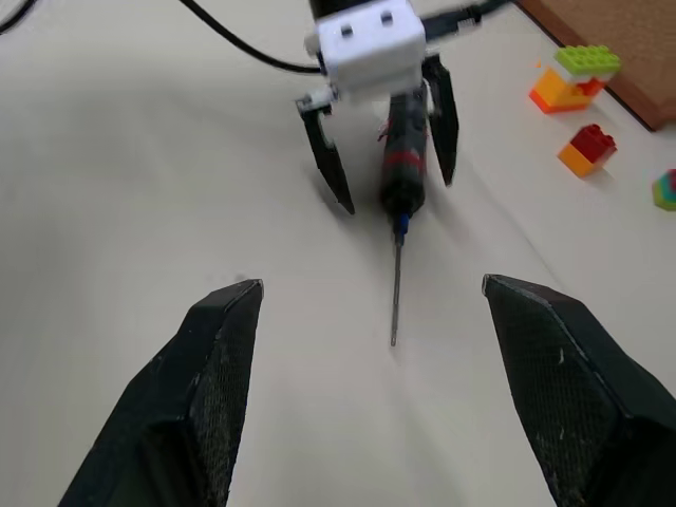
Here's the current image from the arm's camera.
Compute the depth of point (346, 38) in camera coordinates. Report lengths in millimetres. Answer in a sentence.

That's 182 mm.

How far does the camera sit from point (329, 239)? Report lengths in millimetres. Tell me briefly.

Roughly 294 mm.

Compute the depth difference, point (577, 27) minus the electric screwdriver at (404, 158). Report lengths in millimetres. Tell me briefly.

Around 235 mm deeper.

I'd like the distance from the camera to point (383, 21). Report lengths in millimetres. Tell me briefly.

181 mm, roughly.

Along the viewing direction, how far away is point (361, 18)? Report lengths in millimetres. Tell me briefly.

Somewhere near 186 mm.

